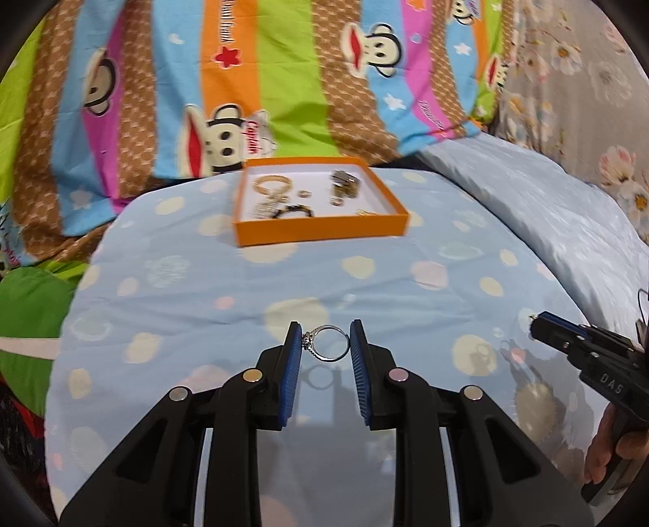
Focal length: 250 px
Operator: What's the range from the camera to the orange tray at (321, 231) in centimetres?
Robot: 27.8
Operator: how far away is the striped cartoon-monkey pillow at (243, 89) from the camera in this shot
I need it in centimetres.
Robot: 42.2
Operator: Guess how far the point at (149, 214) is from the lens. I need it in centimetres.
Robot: 31.7
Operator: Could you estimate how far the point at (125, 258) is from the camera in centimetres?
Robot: 24.5
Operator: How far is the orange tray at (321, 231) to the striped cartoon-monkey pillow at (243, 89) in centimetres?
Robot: 40.5
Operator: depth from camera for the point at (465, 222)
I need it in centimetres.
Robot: 34.8
